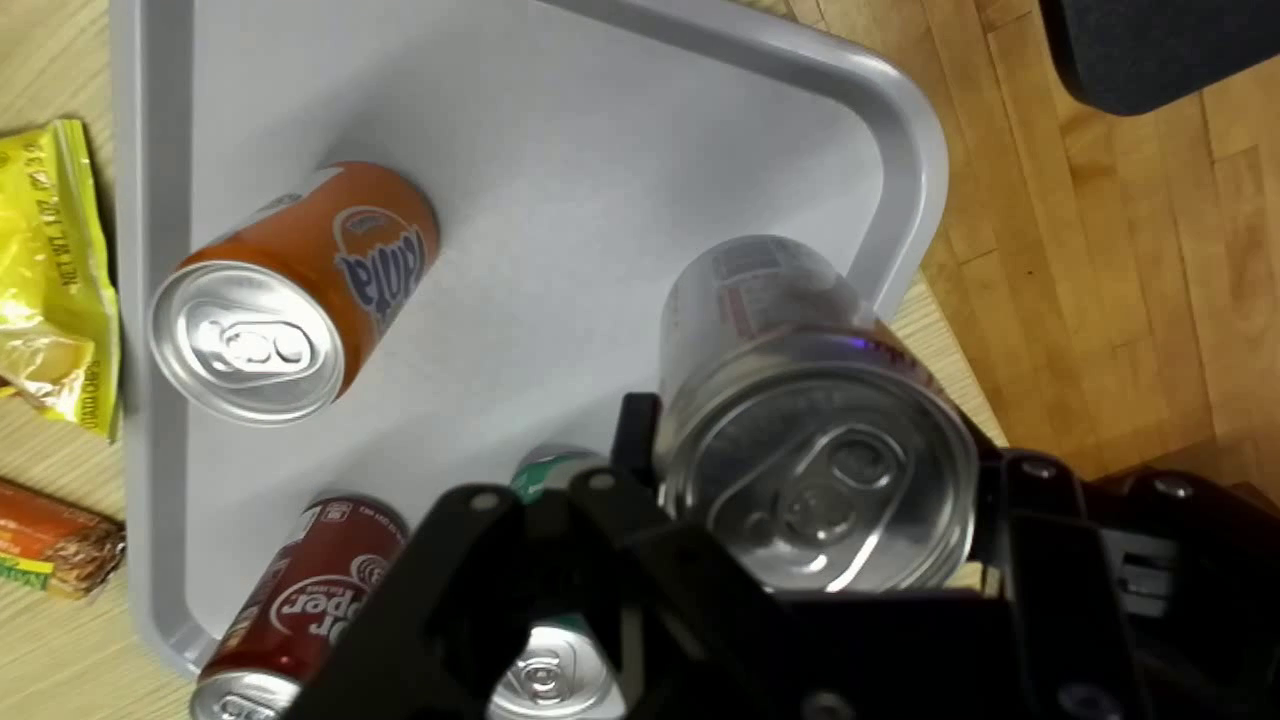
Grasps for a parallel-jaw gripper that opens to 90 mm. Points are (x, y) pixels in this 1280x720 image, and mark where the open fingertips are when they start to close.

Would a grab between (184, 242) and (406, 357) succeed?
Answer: Yes

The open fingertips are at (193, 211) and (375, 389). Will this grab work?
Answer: Yes

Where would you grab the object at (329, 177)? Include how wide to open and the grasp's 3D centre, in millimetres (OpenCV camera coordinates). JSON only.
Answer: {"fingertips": [[190, 209], [388, 384]], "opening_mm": 78, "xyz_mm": [-112, -16, 233]}

